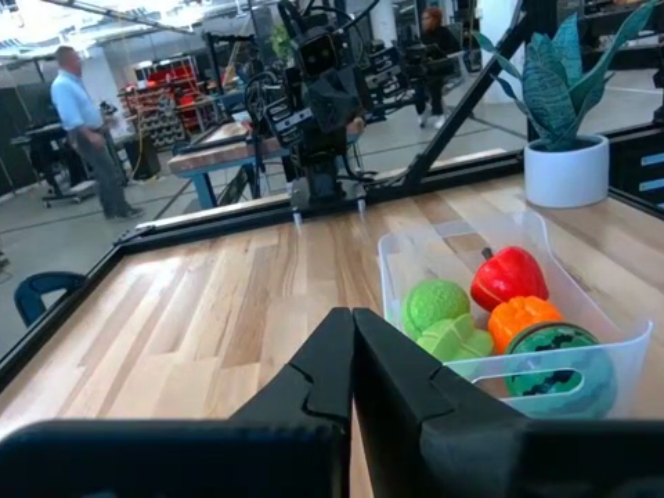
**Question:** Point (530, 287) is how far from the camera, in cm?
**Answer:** approximately 36.9 cm

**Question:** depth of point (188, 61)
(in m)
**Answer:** approximately 4.235 m

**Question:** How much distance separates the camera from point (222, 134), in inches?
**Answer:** approximately 79.4 in

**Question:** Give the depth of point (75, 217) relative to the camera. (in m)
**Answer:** approximately 4.293 m

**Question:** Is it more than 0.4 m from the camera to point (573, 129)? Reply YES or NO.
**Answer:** YES

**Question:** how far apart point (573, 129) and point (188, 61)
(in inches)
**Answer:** approximately 171.3 in

